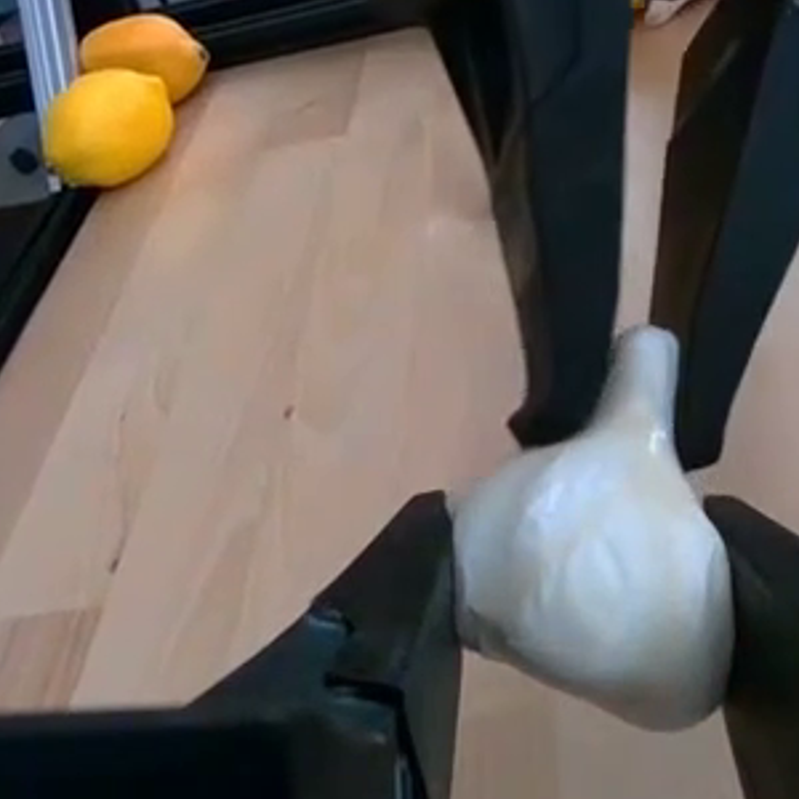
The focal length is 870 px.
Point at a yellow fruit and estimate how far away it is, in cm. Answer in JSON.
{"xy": [107, 113], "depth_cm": 42.2}
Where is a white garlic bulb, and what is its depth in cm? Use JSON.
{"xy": [592, 579], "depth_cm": 8.4}
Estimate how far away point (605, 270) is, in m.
0.093
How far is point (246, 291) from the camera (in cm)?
36.0
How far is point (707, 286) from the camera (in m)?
0.096
